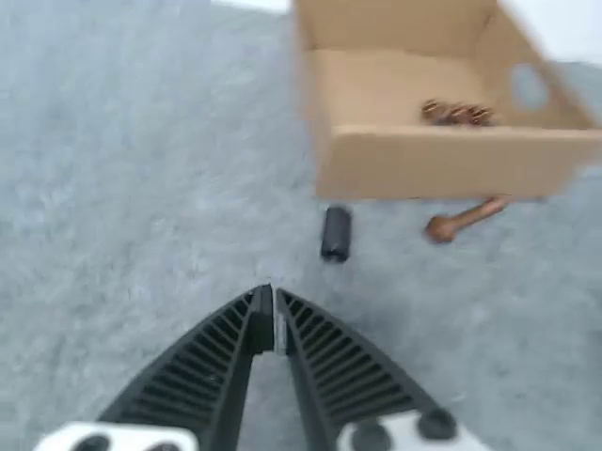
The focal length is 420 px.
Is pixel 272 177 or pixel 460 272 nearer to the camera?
pixel 460 272

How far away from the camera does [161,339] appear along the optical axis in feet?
0.740

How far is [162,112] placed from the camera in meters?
0.326

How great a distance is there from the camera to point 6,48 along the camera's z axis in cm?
34.3

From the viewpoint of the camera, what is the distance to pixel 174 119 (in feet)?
1.061

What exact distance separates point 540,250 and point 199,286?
9.25 inches

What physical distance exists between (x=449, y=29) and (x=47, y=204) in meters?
0.368

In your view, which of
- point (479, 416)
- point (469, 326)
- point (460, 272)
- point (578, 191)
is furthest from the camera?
point (578, 191)

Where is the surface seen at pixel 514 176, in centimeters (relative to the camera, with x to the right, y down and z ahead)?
(15.1, -3.5, 30.0)

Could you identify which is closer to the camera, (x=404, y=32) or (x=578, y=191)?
(x=578, y=191)

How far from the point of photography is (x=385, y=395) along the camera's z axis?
86 millimetres

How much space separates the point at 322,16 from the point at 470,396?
32.6cm

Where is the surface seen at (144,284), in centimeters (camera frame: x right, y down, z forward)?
(-8.8, 3.3, 24.2)

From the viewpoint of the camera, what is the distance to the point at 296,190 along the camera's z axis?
300mm

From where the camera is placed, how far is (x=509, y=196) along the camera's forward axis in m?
0.322

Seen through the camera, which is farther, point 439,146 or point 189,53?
point 189,53

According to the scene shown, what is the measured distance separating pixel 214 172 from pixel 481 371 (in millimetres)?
210

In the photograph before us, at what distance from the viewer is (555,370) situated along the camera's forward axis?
0.815ft

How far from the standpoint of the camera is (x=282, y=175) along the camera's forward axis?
1.005ft

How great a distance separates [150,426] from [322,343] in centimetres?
4.3

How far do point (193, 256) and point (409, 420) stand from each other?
200 millimetres

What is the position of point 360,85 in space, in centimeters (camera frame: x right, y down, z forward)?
(5.4, -12.5, 37.9)

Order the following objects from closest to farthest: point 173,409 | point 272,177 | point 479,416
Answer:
point 173,409 < point 479,416 < point 272,177
